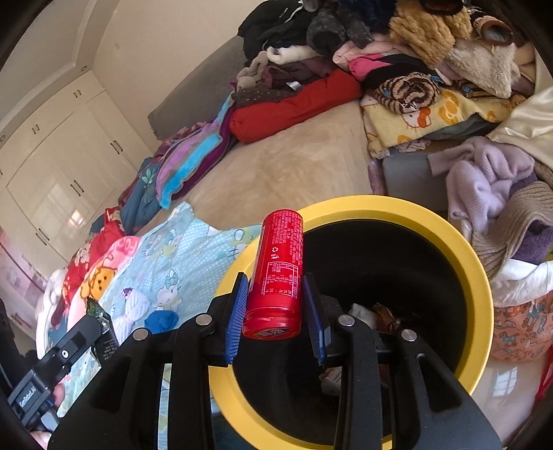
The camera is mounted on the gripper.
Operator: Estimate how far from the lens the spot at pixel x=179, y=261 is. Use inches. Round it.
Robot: The spot at pixel x=179, y=261 sits about 15 in away.
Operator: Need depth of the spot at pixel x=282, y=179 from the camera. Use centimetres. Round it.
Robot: Roughly 43 cm from the viewpoint.
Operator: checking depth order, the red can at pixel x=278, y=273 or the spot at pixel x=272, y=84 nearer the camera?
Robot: That's the red can at pixel x=278, y=273.
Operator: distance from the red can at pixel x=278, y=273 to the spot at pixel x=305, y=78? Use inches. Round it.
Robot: Roughly 32 in.
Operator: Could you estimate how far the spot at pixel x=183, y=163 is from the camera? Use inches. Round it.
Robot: It's about 29 in away.
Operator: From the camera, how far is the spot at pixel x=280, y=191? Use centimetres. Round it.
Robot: 41 cm, roughly.
